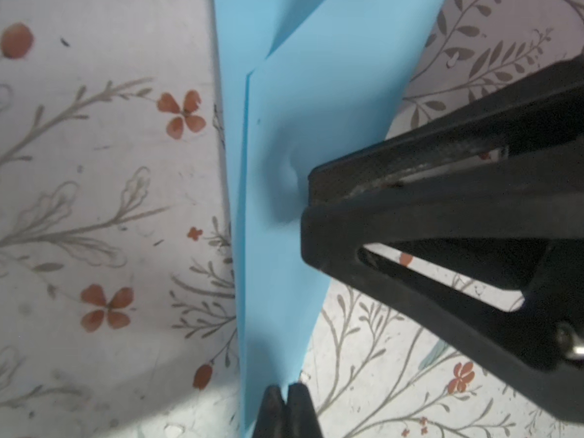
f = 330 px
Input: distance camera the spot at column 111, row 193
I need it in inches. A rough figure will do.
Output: Close to 3 in.
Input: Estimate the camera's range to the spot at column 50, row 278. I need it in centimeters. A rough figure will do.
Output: Estimated at 9 cm.
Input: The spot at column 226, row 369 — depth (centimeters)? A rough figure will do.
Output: 11 cm or so.
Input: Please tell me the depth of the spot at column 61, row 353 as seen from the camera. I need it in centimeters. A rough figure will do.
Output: Maybe 9 cm.
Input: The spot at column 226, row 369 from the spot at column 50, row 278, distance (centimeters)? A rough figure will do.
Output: About 6 cm apart.
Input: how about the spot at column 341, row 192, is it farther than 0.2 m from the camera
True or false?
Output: false
